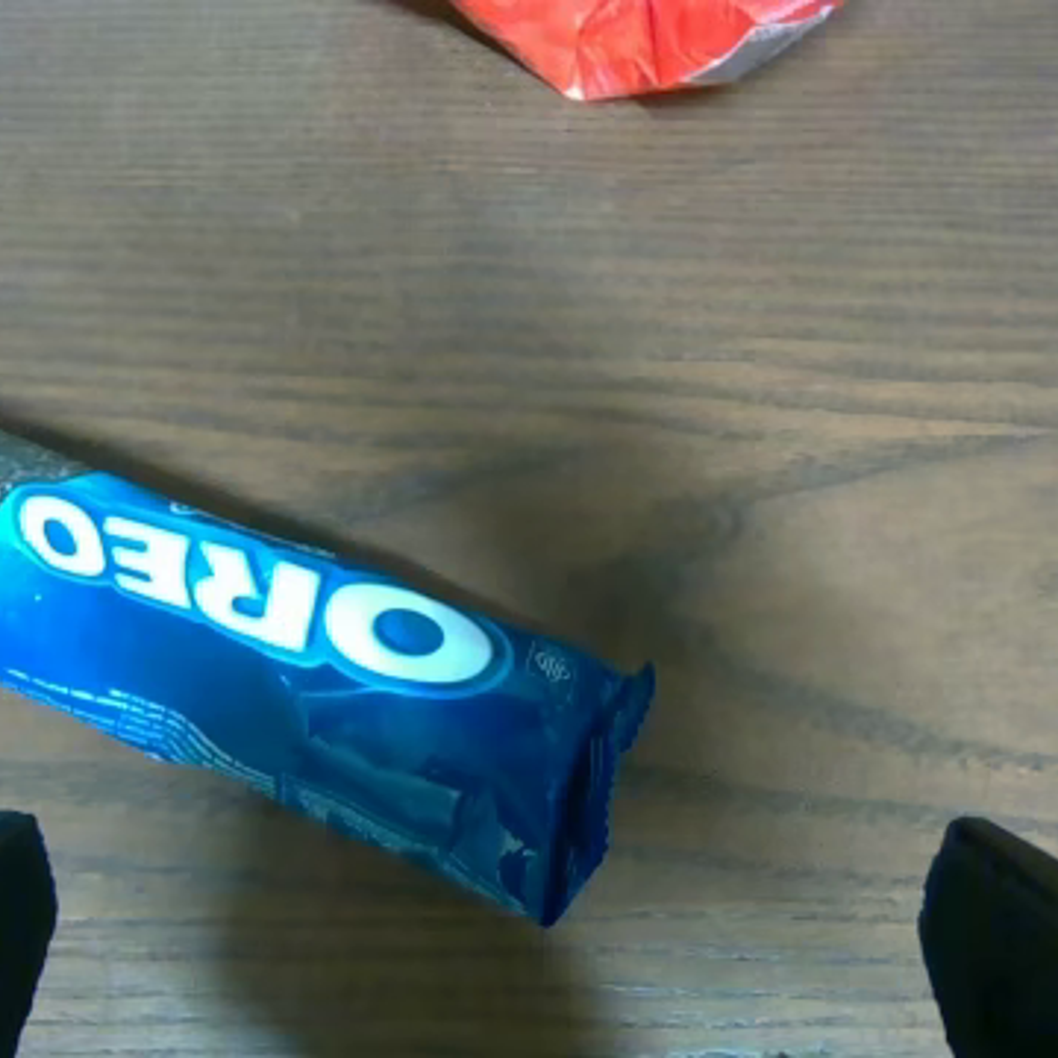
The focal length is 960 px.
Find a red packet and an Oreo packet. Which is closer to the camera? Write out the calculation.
Red packet: at (612, 48), depth ≈ 23.8 cm
Oreo packet: at (242, 650), depth ≈ 16.1 cm
Depths: 16.1 < 23.8
Closer to the camera: Oreo packet
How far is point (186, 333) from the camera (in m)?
0.228
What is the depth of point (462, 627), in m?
0.167
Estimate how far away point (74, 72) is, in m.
0.257
